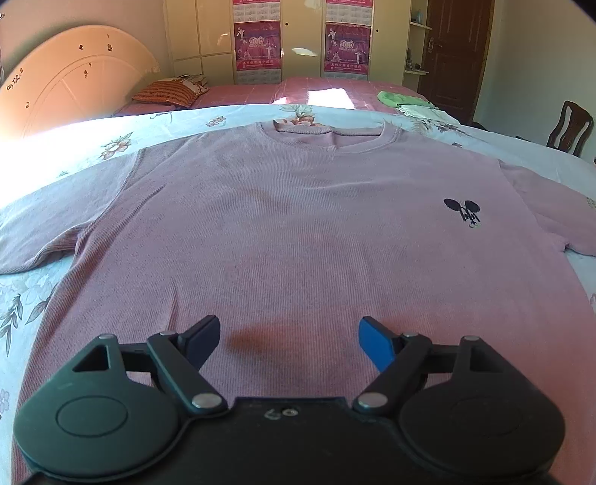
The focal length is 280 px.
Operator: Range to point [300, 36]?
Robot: 1.89m.
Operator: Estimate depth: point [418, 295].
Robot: 0.18m.
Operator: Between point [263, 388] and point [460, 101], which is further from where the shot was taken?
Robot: Point [460, 101].
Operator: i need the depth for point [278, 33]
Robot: 1.86m.
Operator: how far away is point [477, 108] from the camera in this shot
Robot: 2.69m.
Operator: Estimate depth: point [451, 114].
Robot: 2.70m.
